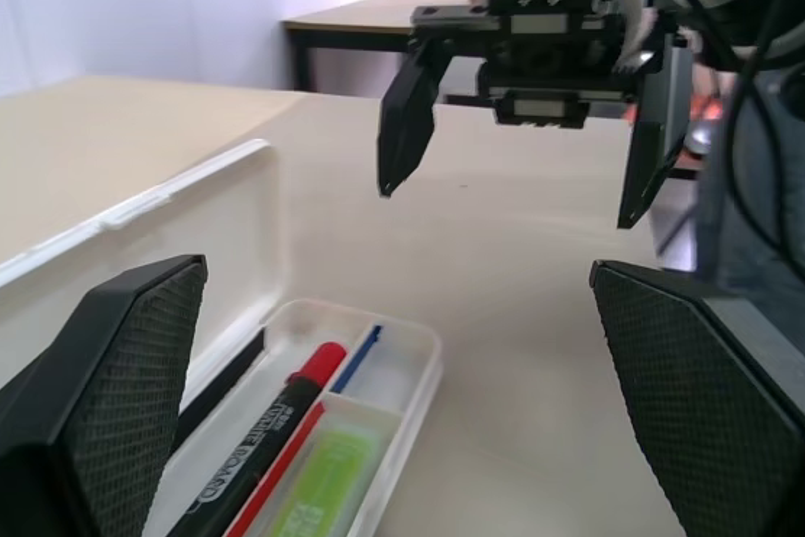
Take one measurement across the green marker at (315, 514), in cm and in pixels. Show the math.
True span ≈ 2.3 cm
Endpoints: (287, 498), (345, 531)
Span in the image = √((345 − 287)² + (531 − 498)²) = 67 px
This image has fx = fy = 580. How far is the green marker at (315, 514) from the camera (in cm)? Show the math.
Depth = focal length × true span / span in the image = 580 × 2.3 / 67 = 19.9 cm
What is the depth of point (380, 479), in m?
0.203
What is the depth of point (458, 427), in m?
0.230
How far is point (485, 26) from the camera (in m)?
0.219
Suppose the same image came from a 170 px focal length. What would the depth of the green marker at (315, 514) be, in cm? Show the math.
Depth = focal length × true span / span in the image = 170 × 2.3 / 67 = 5.8 cm
